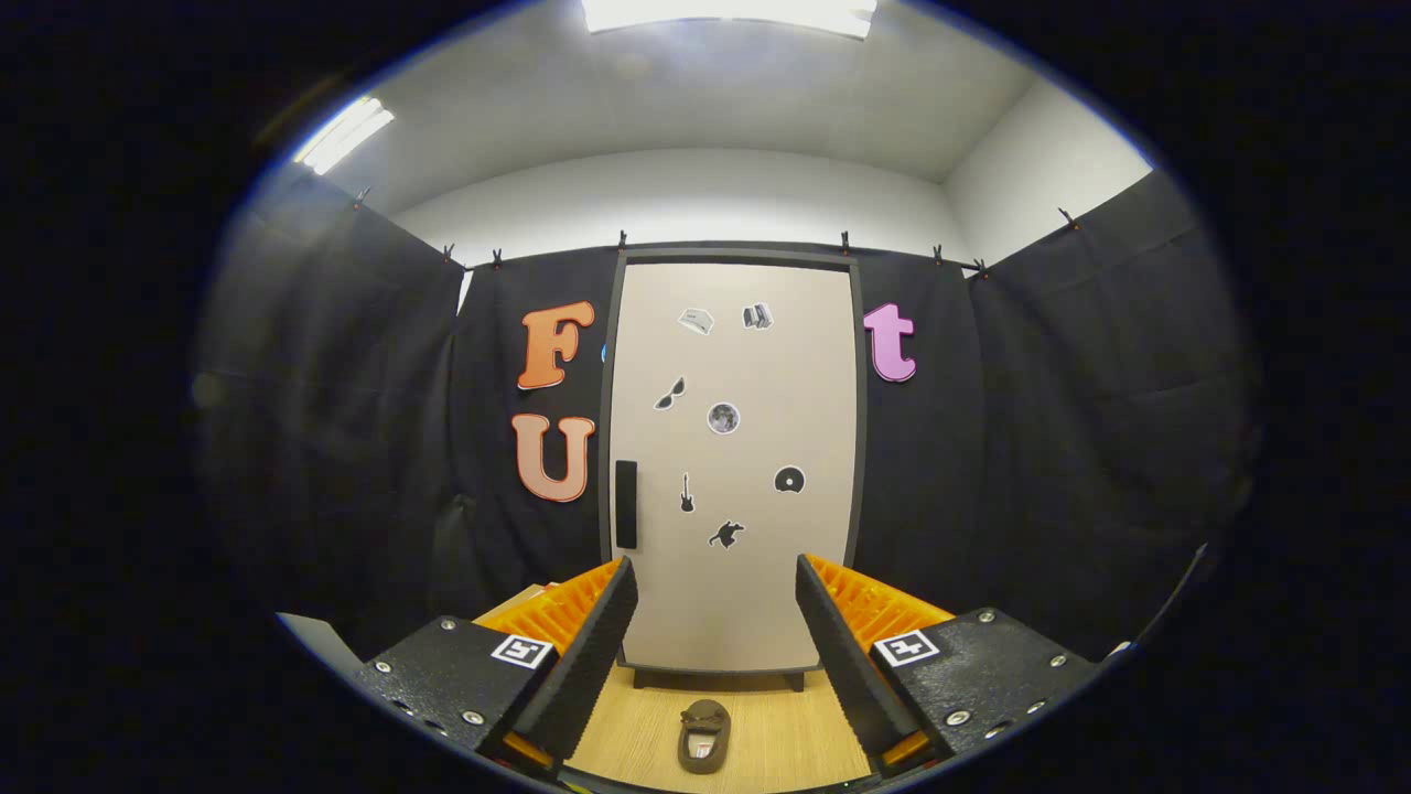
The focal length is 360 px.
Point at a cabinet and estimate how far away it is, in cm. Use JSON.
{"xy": [734, 463], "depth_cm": 46.9}
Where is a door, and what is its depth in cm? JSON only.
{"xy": [761, 376], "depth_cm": 47.7}
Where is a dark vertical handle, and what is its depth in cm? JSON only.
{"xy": [626, 504], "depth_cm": 45.2}
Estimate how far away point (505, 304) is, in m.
1.089
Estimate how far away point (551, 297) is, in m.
1.086
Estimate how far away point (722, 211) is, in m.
1.568
